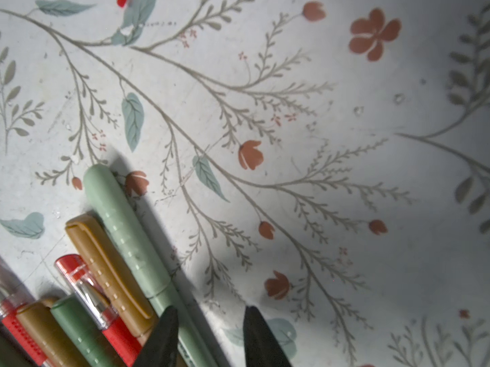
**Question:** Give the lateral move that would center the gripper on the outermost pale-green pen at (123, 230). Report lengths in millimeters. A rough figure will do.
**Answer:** left 39

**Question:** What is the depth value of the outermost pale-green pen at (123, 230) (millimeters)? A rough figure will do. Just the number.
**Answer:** 96

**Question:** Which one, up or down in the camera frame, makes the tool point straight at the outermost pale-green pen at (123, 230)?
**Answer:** up

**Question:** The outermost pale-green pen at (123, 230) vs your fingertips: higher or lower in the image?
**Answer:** higher

